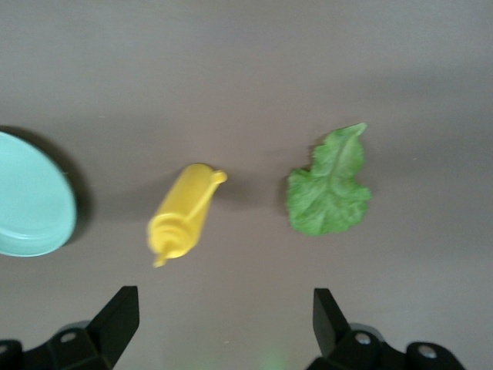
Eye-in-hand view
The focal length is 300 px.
### If the aim is to nudge the yellow squeeze bottle at (175, 227) so it ends up further from the green lettuce leaf, should the gripper contact the yellow squeeze bottle at (175, 227) on its left or right side from the camera's perspective?
right

### Of the two sideways gaps around the mint-green plate at (38, 211), is the gap to the left border the smaller one?
yes

### If a spotlight sweeping sideways lit the yellow squeeze bottle at (175, 227) first and then the green lettuce leaf, which way was it moving, right or left?
right

